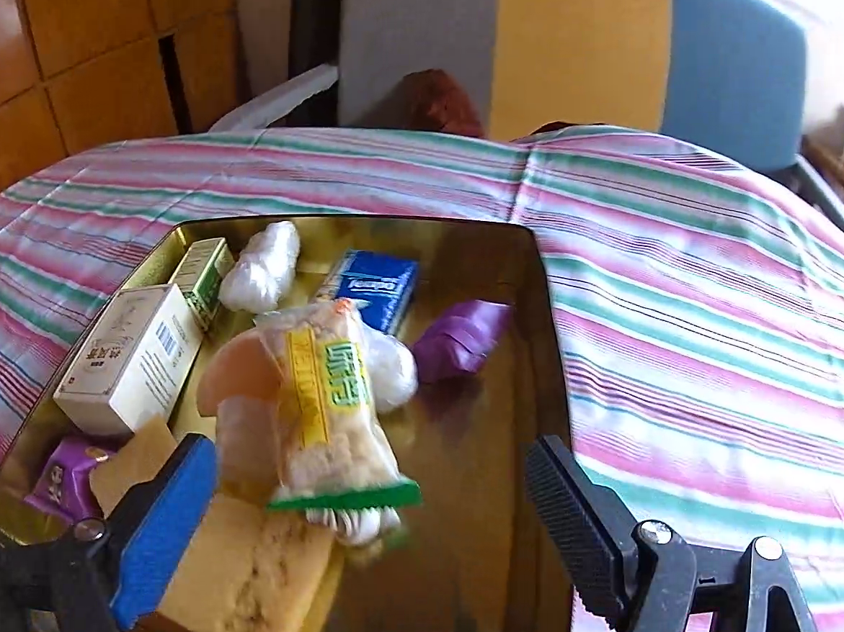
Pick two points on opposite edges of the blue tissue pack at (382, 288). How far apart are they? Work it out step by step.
Actual size ≈ 5.6 cm
Edges: (335, 265), (409, 302)
Apparent size = √((409 − 335)² + (302 − 265)²) = 83 px
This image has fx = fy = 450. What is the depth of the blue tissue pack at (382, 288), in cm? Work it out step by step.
Distance = focal length × actual size ÷ apparent size = 450 × 5.6 ÷ 83 = 30.4 cm
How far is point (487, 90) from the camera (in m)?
0.856
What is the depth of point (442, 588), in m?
0.176
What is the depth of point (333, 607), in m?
0.173
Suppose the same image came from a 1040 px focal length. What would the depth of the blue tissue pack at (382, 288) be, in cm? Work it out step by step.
Distance = focal length × actual size ÷ apparent size = 1040 × 5.6 ÷ 83 = 70.2 cm
